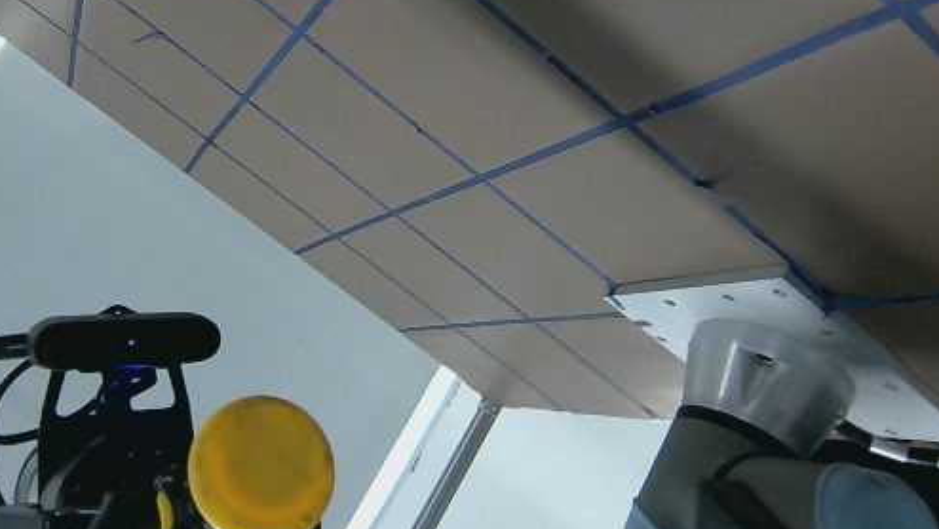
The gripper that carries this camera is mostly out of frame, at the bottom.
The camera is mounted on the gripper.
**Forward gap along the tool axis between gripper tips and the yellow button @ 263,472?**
7.1 cm

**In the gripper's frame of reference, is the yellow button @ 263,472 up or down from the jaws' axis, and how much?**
down: 2.6 cm

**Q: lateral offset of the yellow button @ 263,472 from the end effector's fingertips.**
left: 3.7 cm

